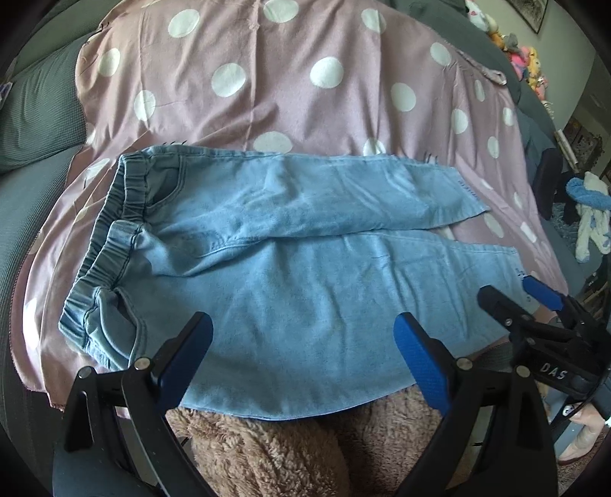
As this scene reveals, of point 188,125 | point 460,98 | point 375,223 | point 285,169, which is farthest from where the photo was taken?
point 460,98

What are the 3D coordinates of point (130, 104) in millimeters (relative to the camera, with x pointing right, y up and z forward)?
(-386, 318, 329)

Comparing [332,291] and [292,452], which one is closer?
[292,452]

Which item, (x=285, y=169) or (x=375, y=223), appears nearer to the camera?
(x=375, y=223)

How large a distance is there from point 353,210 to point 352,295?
10.0 centimetres

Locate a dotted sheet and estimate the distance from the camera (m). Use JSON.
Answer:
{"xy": [267, 87], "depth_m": 0.369}

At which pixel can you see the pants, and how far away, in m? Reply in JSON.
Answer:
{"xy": [290, 245], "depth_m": 0.254}

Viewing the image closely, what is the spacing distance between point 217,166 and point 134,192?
0.416 feet

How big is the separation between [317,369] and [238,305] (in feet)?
0.296

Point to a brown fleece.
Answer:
(259,450)

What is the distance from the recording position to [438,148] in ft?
1.526

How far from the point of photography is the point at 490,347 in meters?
0.254

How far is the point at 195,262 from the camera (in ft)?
0.713

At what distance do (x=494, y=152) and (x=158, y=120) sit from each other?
902 mm

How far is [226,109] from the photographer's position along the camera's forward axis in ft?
1.195

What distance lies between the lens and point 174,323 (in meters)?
0.174

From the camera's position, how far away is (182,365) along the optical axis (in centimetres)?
7.5

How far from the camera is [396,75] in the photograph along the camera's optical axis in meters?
0.377

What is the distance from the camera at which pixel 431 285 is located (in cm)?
26.4

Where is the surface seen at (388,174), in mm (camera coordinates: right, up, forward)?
(147, 133, 382)
